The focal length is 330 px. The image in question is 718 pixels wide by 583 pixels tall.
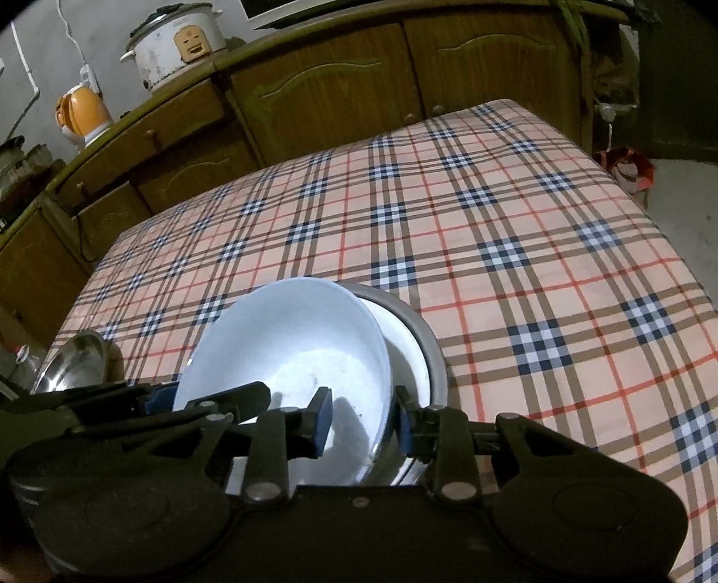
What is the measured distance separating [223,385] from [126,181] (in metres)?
0.882

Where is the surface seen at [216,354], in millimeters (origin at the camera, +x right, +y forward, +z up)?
(-80, 171, -22)

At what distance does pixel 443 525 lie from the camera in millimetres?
47

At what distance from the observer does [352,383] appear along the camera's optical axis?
157 millimetres

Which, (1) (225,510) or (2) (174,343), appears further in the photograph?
(2) (174,343)

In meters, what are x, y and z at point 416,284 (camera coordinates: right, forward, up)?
(0.047, 0.279, 0.025)

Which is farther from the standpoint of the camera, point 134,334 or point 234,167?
point 234,167

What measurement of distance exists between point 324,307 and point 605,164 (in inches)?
40.55

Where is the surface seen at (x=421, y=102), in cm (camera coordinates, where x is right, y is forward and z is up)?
(12.2, 57.4, 43.0)

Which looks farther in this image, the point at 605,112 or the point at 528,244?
the point at 605,112

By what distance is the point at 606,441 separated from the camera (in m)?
0.152

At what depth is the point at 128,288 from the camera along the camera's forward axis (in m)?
0.438

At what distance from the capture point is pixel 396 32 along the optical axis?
0.461m

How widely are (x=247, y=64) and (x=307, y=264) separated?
0.520 metres

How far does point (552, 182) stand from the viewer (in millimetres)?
316

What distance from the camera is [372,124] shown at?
24.15 inches

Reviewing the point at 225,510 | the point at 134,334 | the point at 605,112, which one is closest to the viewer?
the point at 225,510

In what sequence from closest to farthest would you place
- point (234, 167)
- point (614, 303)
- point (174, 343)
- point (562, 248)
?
1. point (614, 303)
2. point (562, 248)
3. point (174, 343)
4. point (234, 167)

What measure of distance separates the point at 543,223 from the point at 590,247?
0.181 ft

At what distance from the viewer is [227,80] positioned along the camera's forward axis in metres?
0.535

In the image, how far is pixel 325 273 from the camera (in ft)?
1.055

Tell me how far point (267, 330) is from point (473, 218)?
0.239 meters

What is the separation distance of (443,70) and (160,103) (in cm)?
62.2
